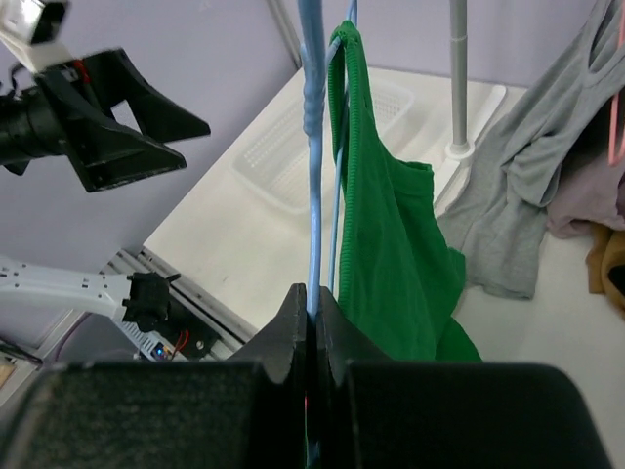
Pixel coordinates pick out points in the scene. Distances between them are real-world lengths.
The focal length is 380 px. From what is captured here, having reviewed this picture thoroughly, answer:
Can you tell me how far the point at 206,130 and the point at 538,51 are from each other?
0.661 meters

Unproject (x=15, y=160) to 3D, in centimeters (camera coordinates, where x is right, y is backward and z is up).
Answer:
(-26.8, -33.6, 6.9)

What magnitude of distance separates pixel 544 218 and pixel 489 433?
0.681m

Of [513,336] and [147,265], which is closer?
[513,336]

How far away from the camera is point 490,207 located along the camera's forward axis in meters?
0.654

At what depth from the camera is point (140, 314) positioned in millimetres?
639

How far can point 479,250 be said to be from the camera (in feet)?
2.031

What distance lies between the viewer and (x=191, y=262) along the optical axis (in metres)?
0.837

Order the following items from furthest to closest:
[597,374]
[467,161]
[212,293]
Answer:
[212,293] > [467,161] > [597,374]

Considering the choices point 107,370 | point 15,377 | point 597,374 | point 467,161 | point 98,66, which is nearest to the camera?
point 107,370

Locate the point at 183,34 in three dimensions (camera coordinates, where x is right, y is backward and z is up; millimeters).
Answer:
(-302, -858, 462)

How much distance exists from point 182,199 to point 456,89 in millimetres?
725

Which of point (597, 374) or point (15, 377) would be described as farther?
point (15, 377)

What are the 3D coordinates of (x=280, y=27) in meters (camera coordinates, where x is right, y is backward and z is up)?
(-0.098, -1.043, 0.579)

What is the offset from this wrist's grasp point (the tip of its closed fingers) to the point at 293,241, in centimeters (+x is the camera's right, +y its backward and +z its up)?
(-4.4, -62.3, 1.3)

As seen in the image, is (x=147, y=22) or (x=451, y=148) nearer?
(x=451, y=148)

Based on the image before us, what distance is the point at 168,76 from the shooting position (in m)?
0.869

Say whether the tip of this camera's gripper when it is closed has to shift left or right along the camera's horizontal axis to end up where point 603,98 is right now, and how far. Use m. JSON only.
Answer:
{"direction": "right", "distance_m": 0.291}

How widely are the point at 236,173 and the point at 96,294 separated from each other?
1.121 ft

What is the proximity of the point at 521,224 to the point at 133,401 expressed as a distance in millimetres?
676

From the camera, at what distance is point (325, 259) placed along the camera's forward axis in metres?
0.722

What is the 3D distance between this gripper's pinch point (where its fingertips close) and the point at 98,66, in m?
0.352

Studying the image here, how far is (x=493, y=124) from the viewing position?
0.760 m

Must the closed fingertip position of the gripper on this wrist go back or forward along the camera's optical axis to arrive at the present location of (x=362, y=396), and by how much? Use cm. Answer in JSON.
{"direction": "back", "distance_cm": 11.7}

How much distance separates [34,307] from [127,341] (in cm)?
24.4

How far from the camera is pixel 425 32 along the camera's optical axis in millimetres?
824

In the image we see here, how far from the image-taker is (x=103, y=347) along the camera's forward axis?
31.26 inches
